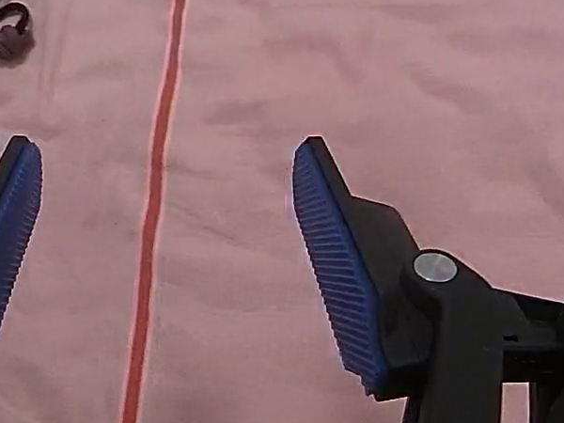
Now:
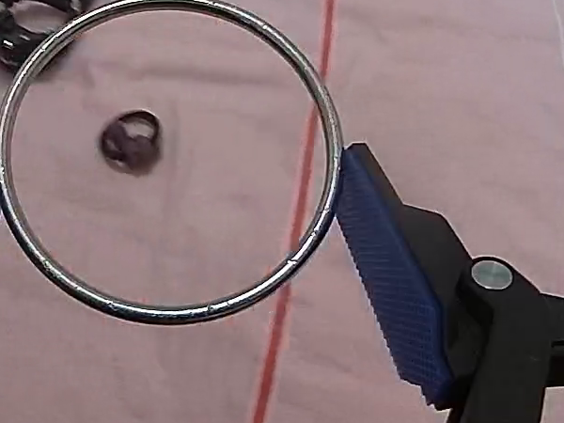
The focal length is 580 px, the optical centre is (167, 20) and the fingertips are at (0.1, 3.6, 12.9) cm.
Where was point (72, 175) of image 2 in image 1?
out of view
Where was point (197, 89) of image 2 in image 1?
out of view
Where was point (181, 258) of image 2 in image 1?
[55, 138]
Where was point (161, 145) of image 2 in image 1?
[32, 31]
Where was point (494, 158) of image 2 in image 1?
out of view
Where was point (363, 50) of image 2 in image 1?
out of view
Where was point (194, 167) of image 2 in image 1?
[65, 45]
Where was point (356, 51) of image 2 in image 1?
out of view
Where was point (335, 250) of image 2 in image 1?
[210, 106]
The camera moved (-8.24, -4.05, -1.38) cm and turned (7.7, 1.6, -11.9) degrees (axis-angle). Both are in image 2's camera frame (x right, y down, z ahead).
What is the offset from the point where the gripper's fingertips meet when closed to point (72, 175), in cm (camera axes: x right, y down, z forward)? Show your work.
In image 1: out of view, so can't triangulate
Depth by eye ≈ 32.0 cm
Right of the camera ≈ -5.4 cm
Down from the camera ≈ 8.9 cm
From the fingertips = (right, down, depth) - fingertips = (-5.4, 8.9, 32.0) - (0.1, 3.6, 12.9) = (-5.5, 5.3, 19.1) cm
If I closed now, would that point be between the fingertips? no
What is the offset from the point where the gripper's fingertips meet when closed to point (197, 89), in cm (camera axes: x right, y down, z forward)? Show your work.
In image 1: out of view, so can't triangulate
Depth by eye ≈ 34.6 cm
Right of the camera = (x - centre x) * depth / focal length = (197 - 167) * 34.6 / 580 = 1.8 cm
Down from the camera = (y - centre y) * depth / focal length = (89 - 20) * 34.6 / 580 = 4.1 cm
From the fingertips = (right, down, depth) - fingertips = (1.8, 4.1, 34.6) - (0.1, 3.6, 12.9) = (1.7, 0.5, 21.7) cm
If I closed now, would that point be between the fingertips? no
